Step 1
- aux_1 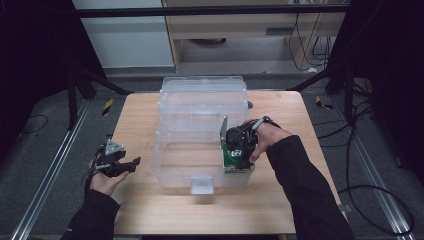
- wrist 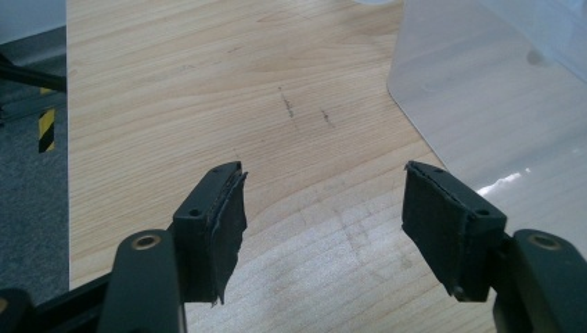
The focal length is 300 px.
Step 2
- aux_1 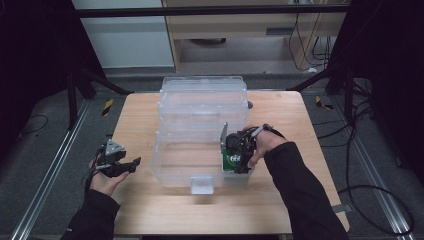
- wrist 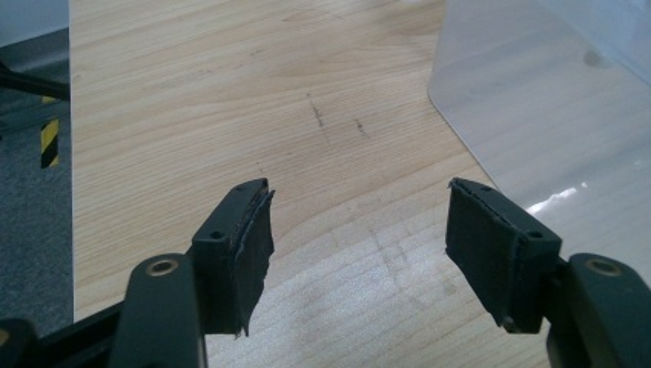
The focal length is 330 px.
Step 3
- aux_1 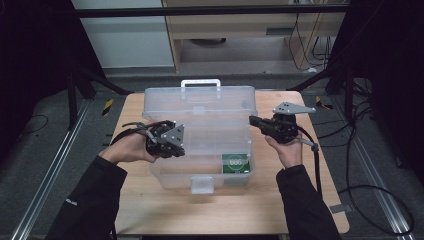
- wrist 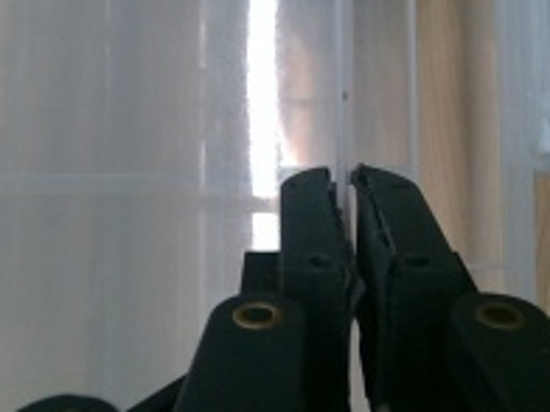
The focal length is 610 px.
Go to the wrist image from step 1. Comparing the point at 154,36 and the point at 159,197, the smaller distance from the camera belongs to the point at 159,197.
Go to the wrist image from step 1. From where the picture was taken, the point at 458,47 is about 13.6 cm away.
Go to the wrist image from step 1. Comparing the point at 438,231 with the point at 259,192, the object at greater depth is the point at 259,192.
